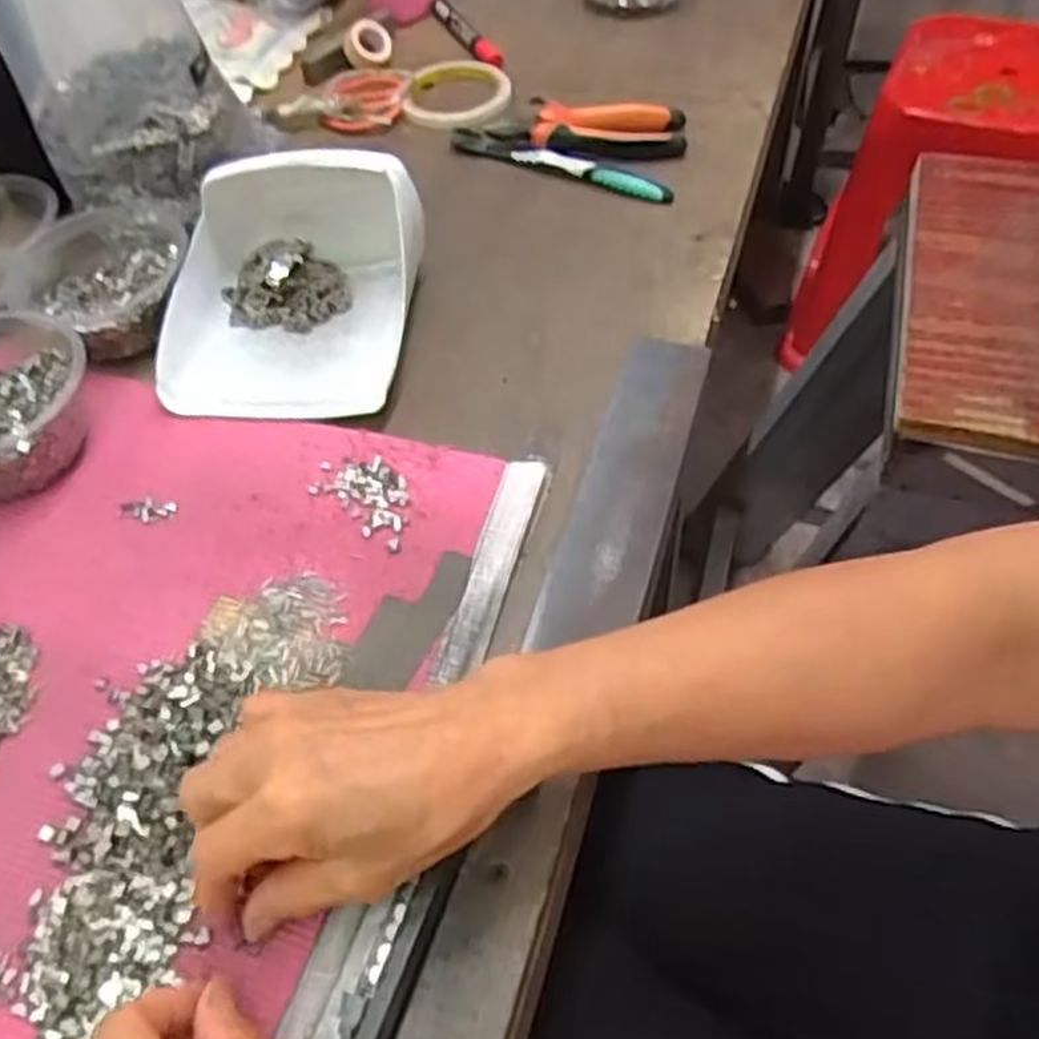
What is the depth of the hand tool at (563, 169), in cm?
71.6
